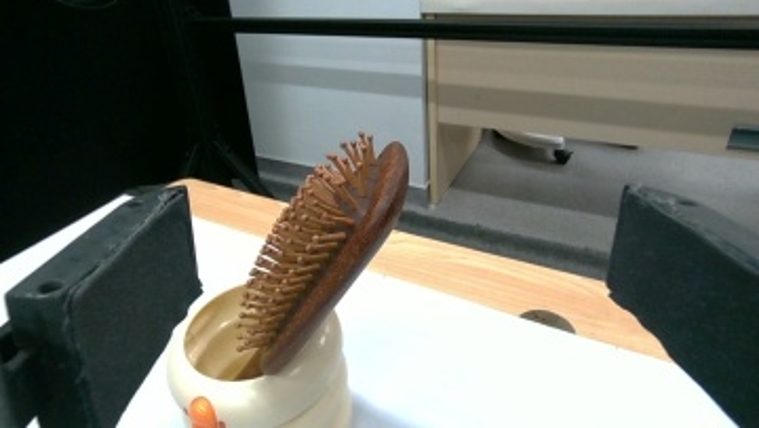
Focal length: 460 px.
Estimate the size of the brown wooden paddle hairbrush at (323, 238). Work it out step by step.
Actual span ≈ 12.6 cm
Opposite edges: (241, 349), (395, 143)
Span in pixels = √((395 - 241)² + (349 - 143)²) = 257 px
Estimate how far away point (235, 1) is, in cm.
161.4
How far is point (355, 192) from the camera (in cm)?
19.8
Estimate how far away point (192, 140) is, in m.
1.58
